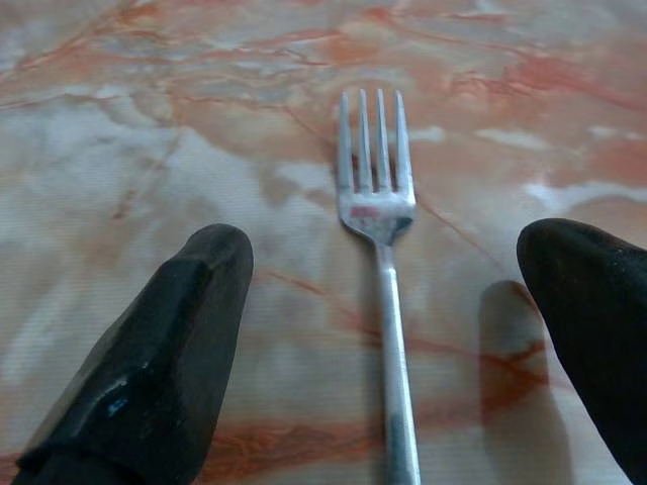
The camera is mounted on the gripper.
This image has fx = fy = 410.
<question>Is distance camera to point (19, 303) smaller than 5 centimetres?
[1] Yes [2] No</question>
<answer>[2] No</answer>
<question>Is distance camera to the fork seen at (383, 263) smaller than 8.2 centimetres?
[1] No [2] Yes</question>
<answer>[1] No</answer>
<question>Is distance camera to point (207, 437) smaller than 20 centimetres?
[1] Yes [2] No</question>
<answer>[1] Yes</answer>
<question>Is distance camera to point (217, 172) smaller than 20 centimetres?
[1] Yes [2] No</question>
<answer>[1] Yes</answer>
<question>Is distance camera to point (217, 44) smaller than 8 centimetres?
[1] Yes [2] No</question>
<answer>[2] No</answer>
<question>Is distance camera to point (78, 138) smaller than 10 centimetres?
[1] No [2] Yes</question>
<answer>[1] No</answer>
